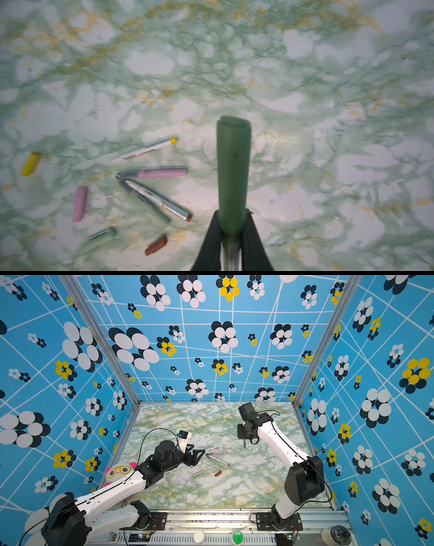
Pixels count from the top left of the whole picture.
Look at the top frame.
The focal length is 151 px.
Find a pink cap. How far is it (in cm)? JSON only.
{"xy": [79, 203], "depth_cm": 26.7}
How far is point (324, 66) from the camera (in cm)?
23.4
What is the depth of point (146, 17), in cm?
25.6
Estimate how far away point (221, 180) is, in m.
0.06
